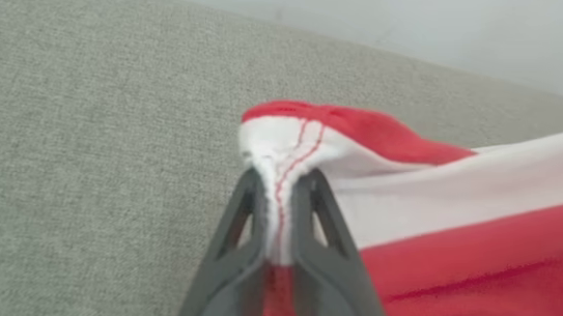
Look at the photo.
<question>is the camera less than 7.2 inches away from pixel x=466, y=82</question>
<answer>no</answer>
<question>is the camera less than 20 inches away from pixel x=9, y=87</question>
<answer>yes</answer>
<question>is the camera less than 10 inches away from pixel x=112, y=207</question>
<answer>yes</answer>
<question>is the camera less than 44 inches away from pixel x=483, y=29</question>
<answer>yes</answer>
